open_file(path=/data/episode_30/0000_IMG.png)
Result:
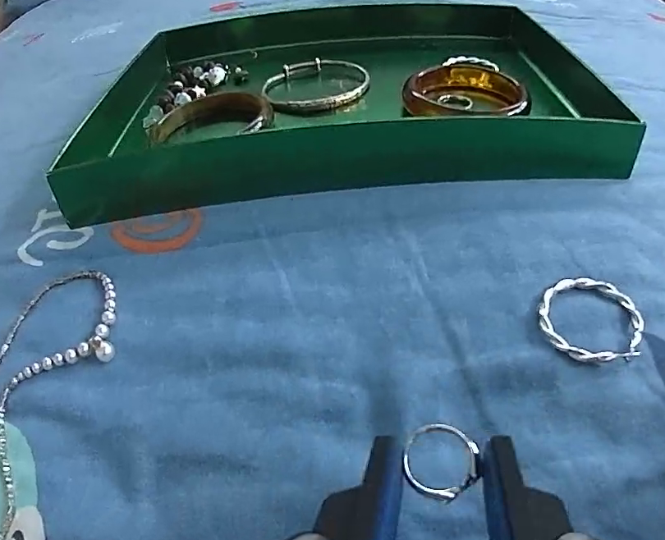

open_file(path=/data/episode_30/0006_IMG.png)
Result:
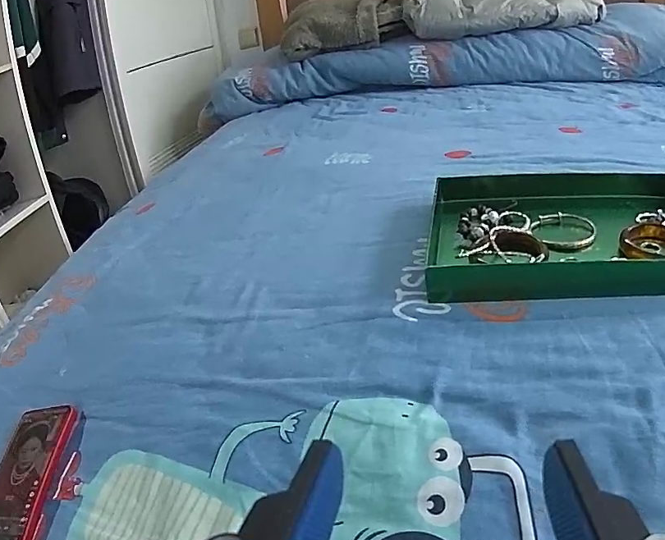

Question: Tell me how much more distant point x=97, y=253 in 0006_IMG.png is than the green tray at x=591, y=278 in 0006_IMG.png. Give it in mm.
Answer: 376 mm.

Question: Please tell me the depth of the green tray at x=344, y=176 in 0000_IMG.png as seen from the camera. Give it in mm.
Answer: 229 mm.

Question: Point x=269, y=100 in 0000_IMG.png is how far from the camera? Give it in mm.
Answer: 303 mm.

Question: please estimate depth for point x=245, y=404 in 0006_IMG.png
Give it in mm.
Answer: 362 mm.

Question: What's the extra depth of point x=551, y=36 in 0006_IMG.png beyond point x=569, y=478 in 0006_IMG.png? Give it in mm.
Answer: 1142 mm.

